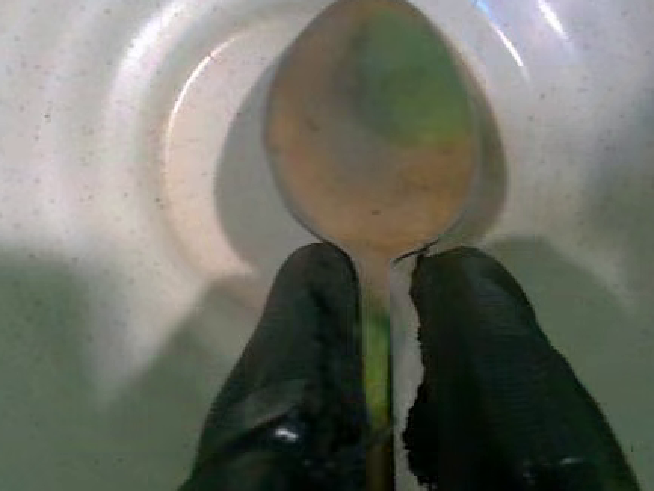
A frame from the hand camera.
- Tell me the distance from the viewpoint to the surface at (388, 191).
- About 11.6 cm
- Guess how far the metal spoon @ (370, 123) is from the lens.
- About 11.6 cm
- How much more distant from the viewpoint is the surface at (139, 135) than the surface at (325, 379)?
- About 6.3 cm
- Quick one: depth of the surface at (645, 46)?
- About 11.3 cm
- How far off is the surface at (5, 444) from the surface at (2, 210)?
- About 4.2 cm
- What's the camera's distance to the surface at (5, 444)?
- About 11.0 cm
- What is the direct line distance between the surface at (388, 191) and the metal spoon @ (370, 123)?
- About 1.3 cm
